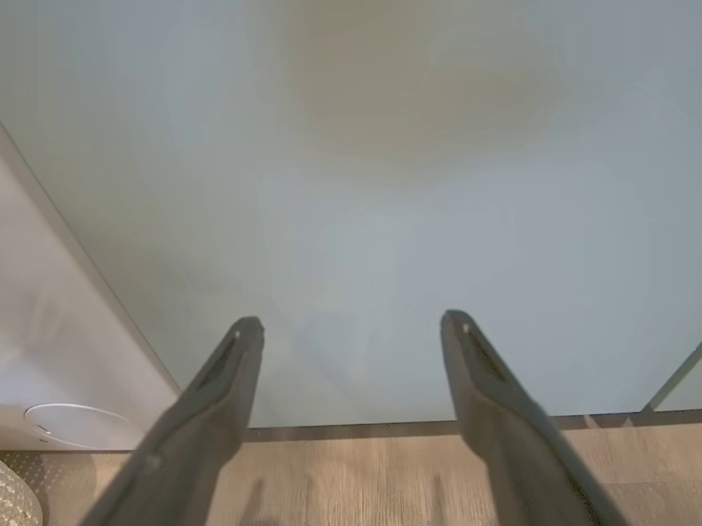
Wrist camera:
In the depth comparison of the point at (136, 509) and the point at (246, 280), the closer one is the point at (136, 509).
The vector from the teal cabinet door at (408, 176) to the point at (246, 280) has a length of 11.4 cm.
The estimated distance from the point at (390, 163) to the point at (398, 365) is 18.2 cm.
